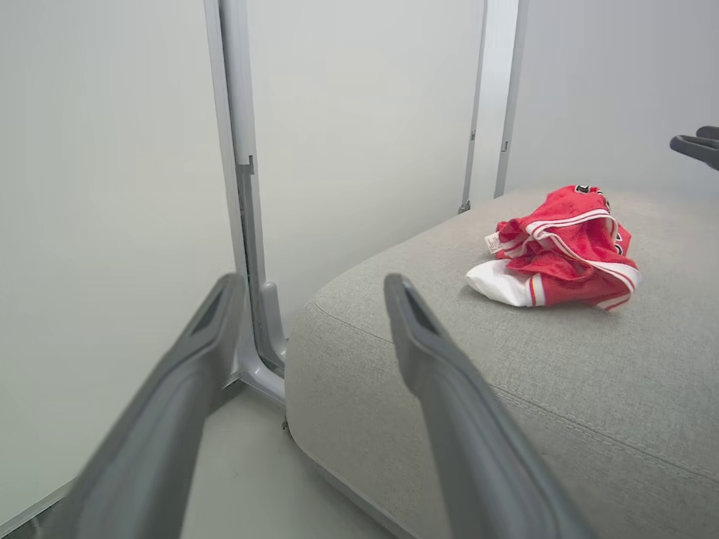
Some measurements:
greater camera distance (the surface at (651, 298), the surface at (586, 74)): surface at (586, 74)
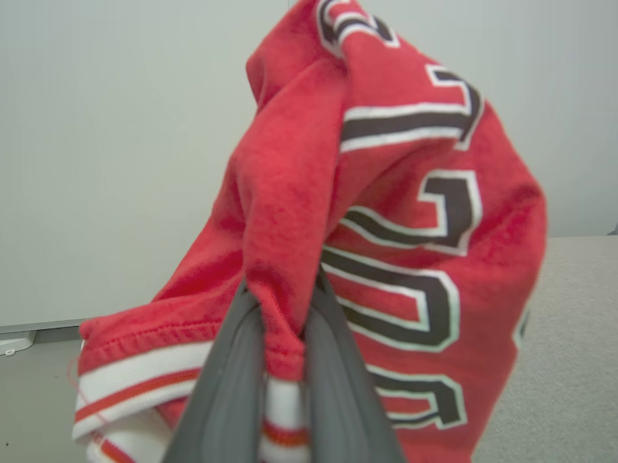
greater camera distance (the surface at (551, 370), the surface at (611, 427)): surface at (551, 370)
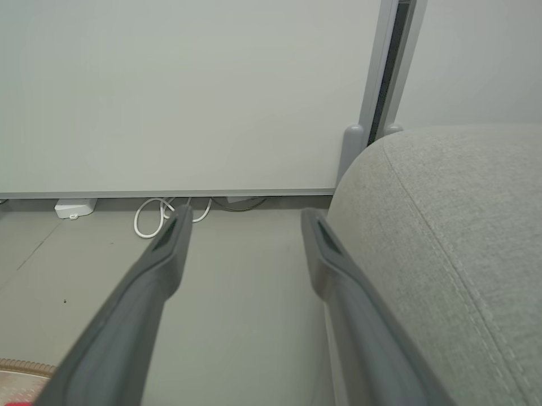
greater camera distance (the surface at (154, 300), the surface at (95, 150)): surface at (95, 150)
